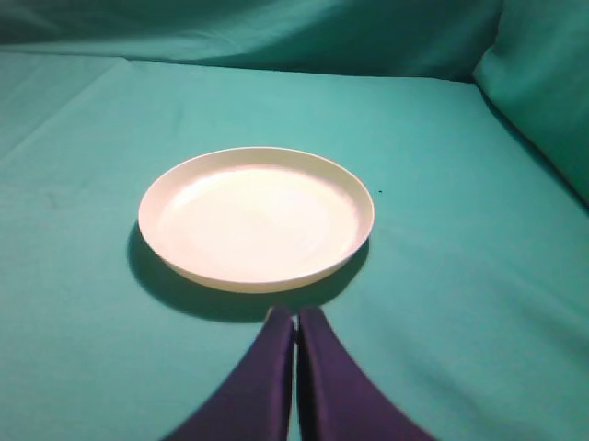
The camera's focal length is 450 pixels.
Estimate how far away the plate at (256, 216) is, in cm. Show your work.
Physical size ≈ 17.6 cm
Opposite edges: (138, 220), (374, 220)
Apparent size = 374 − 138 = 236 px
Depth = focal length × physical size ÷ apparent size = 450 × 17.6 ÷ 236 = 33.6 cm
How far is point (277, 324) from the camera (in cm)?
10.2
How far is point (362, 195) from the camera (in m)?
0.38
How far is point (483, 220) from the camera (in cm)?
38.3
